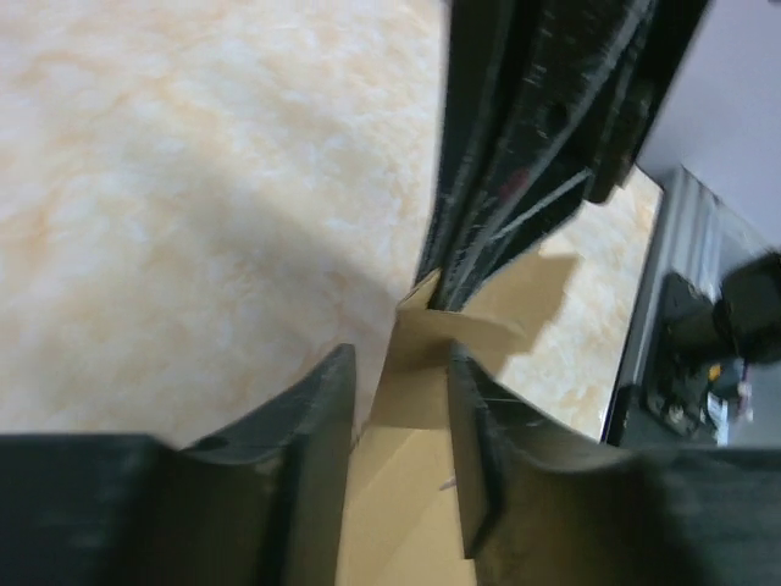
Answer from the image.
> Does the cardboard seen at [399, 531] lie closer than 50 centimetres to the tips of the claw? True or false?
True
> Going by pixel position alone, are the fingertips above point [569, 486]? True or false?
True
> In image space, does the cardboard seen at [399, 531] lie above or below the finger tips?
Below
